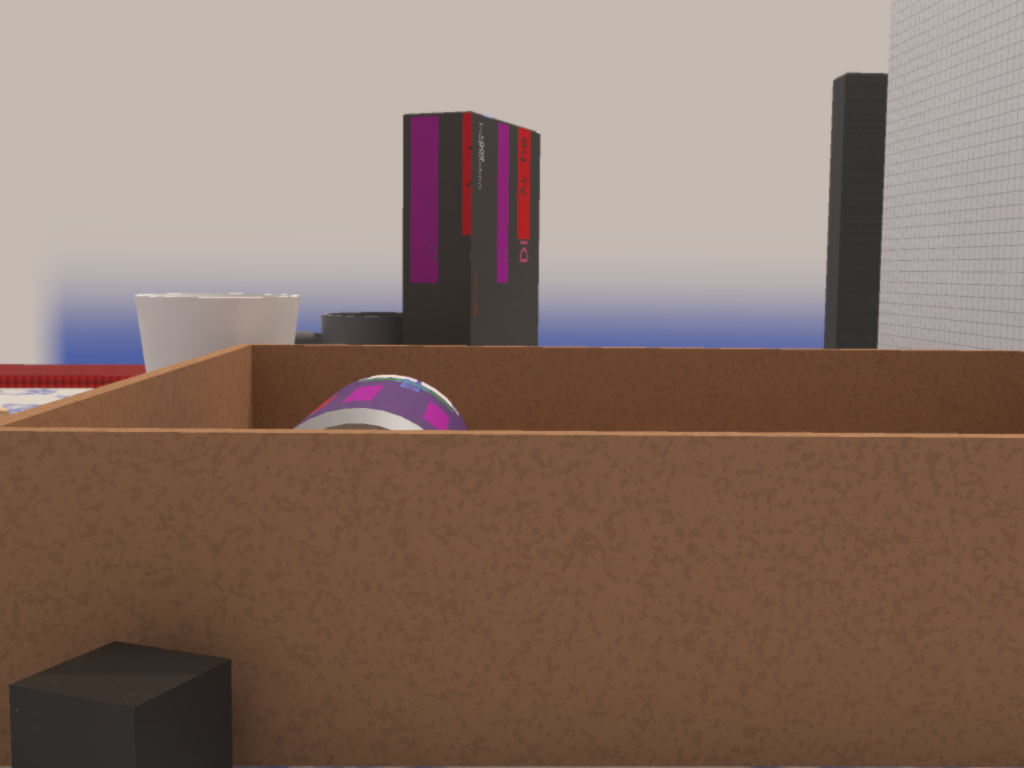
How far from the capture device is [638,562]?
26.5cm

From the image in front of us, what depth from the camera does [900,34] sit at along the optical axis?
108.7cm

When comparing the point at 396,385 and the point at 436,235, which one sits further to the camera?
the point at 436,235

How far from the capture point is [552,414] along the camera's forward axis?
558mm

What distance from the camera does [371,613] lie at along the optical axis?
10.44 inches

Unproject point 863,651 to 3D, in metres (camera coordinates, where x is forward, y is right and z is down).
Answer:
(0.268, 0.079, 0.060)

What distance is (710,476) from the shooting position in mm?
264

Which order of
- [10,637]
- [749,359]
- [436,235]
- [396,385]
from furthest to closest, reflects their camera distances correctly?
1. [436,235]
2. [749,359]
3. [396,385]
4. [10,637]

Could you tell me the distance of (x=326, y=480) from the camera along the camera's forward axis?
0.860 feet

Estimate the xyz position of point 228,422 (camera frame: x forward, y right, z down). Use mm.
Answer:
(504, -119, 16)

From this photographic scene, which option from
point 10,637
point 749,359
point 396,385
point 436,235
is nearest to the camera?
point 10,637

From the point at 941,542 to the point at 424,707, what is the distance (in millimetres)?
120

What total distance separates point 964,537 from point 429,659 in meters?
0.122

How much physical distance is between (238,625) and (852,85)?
5.017 feet

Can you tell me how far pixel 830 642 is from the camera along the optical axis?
0.268 meters

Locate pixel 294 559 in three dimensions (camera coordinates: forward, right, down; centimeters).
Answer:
(26.4, -4.8, 3.9)

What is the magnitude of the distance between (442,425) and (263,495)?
0.141 meters

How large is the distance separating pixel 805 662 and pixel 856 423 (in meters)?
0.311

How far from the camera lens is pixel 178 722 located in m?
0.233

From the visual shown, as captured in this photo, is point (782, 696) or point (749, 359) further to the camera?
point (749, 359)

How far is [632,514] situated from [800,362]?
0.315 meters

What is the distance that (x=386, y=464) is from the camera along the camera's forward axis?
10.32 inches

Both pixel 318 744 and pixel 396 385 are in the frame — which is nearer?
pixel 318 744
